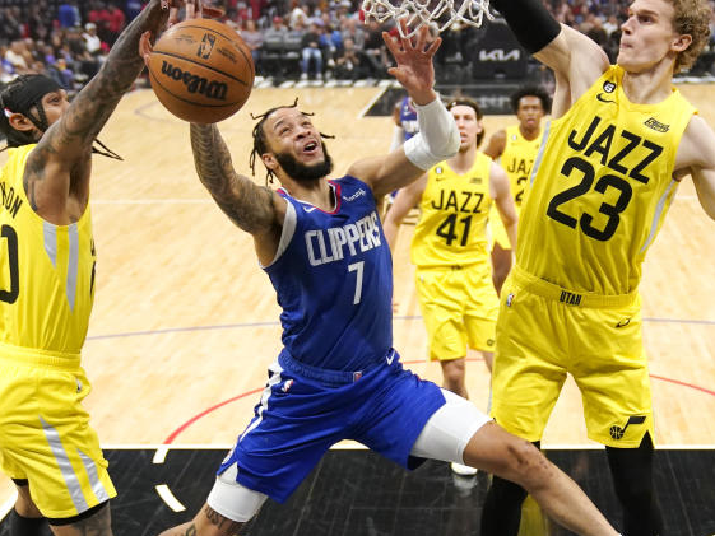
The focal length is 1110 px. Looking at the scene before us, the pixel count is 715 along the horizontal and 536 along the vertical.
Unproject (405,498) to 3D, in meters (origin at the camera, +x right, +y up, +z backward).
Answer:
(0.24, -1.15, -5.52)

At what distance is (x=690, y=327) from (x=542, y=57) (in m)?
4.70

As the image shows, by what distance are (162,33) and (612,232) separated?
1641 mm

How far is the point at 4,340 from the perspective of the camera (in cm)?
400

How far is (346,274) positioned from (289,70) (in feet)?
71.3

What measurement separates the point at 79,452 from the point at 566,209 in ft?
6.22

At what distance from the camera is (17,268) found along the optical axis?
3886 mm

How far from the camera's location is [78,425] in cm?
397

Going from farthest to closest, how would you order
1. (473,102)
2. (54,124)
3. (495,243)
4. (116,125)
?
1. (116,125)
2. (495,243)
3. (473,102)
4. (54,124)

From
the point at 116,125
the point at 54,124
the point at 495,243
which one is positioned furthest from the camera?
the point at 116,125

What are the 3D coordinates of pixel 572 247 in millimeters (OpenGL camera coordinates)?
(754, 72, -3849)

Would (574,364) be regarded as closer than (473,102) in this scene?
Yes

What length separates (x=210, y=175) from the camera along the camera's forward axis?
348 centimetres

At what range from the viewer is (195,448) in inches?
244

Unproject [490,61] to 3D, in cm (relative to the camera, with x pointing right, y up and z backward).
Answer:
(283, 439, -2365)

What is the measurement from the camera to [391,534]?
5160 millimetres

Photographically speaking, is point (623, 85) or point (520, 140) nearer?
point (623, 85)

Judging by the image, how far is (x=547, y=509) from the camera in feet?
12.2

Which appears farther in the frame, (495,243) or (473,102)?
(495,243)

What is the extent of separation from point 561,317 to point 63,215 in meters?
1.75

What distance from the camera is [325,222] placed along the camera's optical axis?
3.88 metres

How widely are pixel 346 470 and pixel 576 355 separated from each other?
89.0 inches

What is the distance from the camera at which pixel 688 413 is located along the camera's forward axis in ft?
21.4
